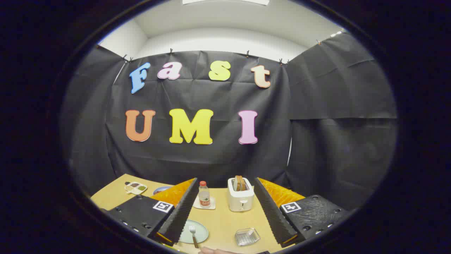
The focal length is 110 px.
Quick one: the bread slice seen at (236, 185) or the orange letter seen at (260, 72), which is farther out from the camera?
The orange letter.
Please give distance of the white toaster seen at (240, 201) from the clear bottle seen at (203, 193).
Approximately 18.5 centimetres.
